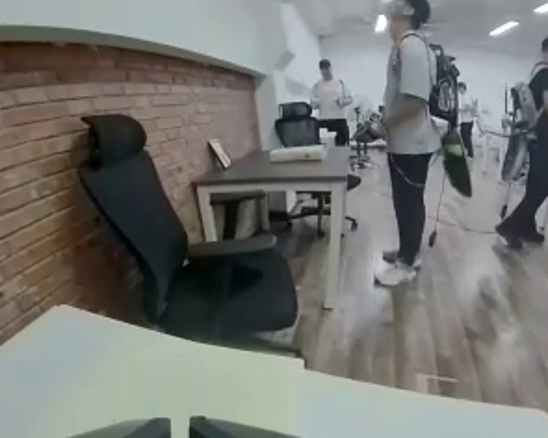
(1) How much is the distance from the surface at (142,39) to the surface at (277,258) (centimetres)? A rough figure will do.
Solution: 105 cm
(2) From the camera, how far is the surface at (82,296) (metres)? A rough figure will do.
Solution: Looks like 0.80 m.
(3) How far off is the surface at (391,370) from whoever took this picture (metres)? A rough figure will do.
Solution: 1.20 m.
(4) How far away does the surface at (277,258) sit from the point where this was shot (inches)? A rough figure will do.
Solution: Roughly 48 in from the viewpoint.
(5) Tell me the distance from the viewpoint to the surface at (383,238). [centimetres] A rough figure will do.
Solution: It's about 250 cm away.
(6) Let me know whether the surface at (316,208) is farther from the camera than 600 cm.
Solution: no
